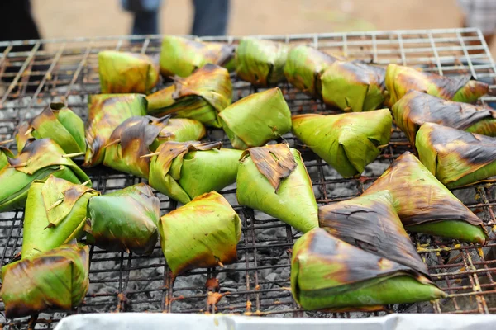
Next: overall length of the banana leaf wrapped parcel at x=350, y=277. 13.0cm
